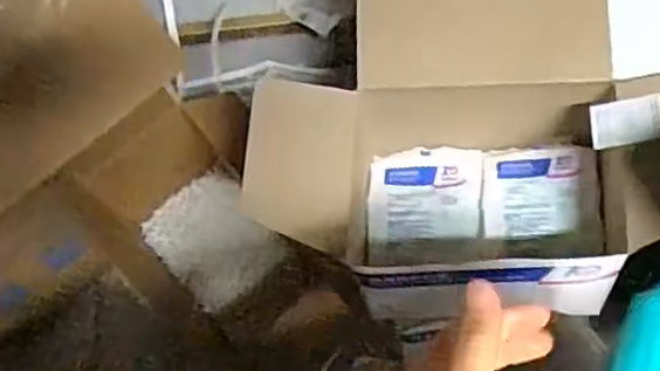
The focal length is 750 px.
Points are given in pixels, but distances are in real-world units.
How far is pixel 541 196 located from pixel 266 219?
30.7 cm

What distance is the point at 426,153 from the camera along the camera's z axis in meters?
0.862

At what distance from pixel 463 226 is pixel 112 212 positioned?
1.484ft

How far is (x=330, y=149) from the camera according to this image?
0.727m

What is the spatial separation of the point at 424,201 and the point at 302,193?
192 millimetres

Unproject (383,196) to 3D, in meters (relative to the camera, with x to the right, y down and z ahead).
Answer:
(0.062, 0.013, 0.857)

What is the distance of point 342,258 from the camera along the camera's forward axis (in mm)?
705

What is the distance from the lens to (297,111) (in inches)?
28.50

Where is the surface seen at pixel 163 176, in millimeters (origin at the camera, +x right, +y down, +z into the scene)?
(-215, -8, 1040)

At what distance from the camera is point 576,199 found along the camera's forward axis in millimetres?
796

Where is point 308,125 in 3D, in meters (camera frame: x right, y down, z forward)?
(-0.018, -0.054, 0.725)

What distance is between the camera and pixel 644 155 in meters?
0.674

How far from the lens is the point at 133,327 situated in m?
1.010

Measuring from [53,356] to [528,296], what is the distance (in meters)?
0.568

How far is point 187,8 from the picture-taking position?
1103 mm

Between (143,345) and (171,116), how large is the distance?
0.980 feet

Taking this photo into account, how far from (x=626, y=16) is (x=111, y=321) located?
716 mm

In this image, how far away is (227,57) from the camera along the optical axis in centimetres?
111.2
